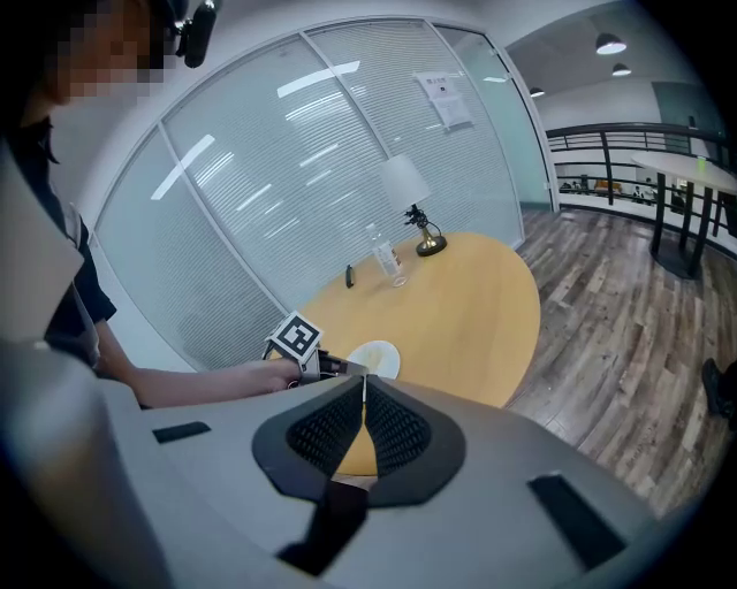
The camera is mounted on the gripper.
Let me know the depth of the spot at [493, 235]. Answer in mm. Answer: about 1325 millimeters
Let me know the depth of the spot at [407, 250]. Answer in mm. Answer: about 861 millimeters
Let me know the depth of the white plate at [381, 358]. Answer in mm. Answer: about 394 millimeters
Let me know the depth of the lamp at [410, 197]. Answer in mm. Answer: about 553 millimeters
